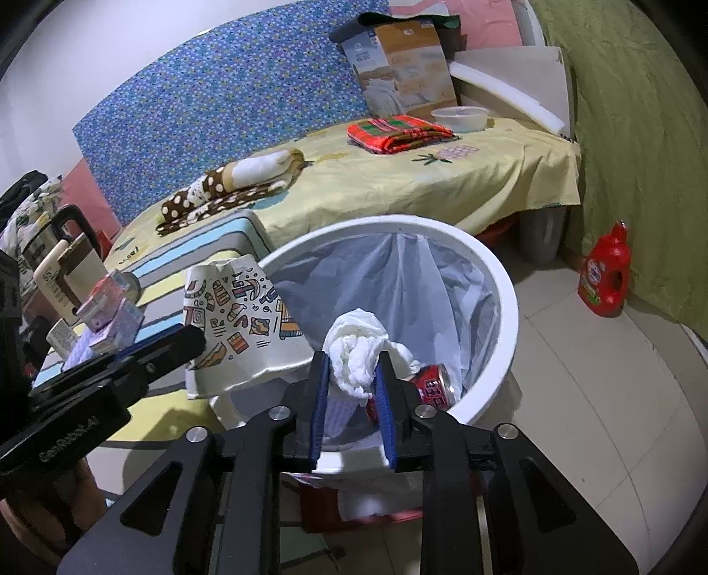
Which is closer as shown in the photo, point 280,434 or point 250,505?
point 250,505

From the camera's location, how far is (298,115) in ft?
3.913

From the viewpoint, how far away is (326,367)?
0.109 m

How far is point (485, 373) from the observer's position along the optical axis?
126 millimetres

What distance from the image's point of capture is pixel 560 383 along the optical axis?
0.518 m

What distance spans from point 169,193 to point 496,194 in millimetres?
1580

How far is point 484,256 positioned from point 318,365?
6.15 inches

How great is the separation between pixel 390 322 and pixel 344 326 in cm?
18.5

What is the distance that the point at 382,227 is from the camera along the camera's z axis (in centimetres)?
27.3

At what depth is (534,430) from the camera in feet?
1.534

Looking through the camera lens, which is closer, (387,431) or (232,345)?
(387,431)

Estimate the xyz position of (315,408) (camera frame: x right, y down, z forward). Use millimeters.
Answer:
(-10, 37, 82)

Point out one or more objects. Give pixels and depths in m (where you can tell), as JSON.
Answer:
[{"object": "red can", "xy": [436, 385], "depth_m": 0.235}, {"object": "cup", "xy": [235, 309], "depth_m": 0.153}, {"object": "red detergent bottle", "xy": [606, 279]}, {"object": "crumpled white tissue", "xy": [354, 353], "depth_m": 0.118}]

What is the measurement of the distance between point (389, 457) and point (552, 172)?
30.68 inches

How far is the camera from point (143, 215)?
1.171 meters

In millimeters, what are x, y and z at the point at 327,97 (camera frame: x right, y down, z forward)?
(-99, -1030, 1159)

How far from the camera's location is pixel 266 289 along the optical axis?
0.531 feet
